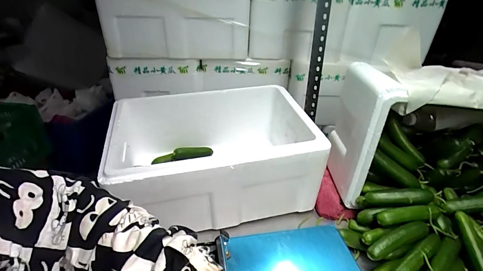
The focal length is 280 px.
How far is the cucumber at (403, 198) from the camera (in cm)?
59.1
